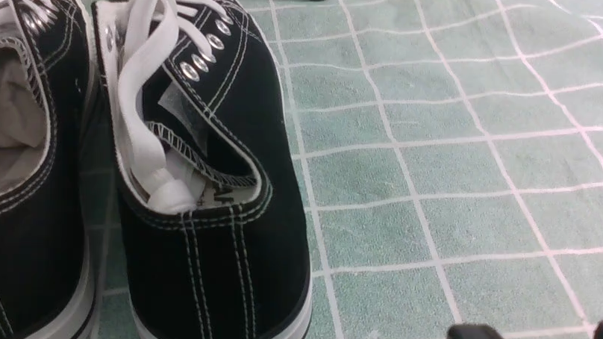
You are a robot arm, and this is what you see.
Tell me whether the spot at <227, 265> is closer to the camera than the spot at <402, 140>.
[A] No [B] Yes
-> B
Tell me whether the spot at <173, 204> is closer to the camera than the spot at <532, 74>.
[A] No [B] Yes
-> B
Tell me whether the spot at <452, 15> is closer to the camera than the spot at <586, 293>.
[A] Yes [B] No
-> B
